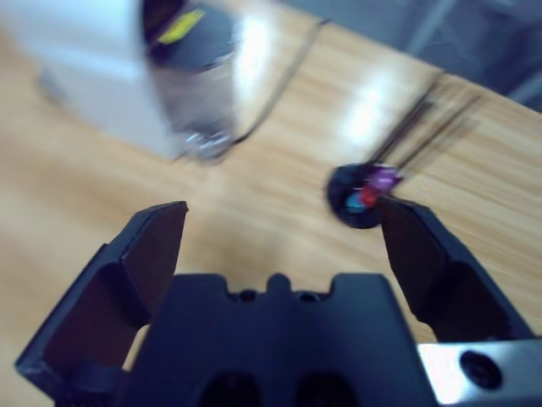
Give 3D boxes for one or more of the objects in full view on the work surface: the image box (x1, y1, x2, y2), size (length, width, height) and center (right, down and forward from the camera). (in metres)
clear plastic container: [151, 5, 236, 160]; [0.097, 0.057, 0.171]; [-0.076, -0.120, 0.329] m

